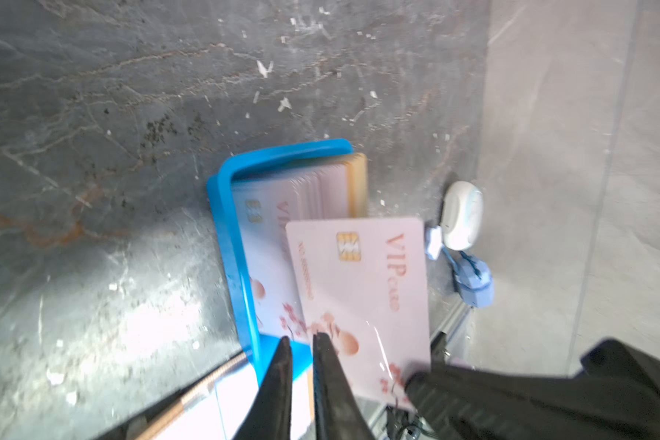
How much should the end effector move right or left, up or down, and forward or back to get to the card at [358, 259]? Answer in cm. Round it. Count left and down and forward as positive.
=> [-2, -3, 1]
Give the two-axis move, ignoring depth, that centers the gripper on the blue tray at [262, 160]. Answer in cm. Round it. Use signs: + is left and down.
=> [2, -6]
Looking down the gripper's axis, how far ahead of the tips is the blue tray at [262, 160]? Answer in cm. Round it.
=> 5
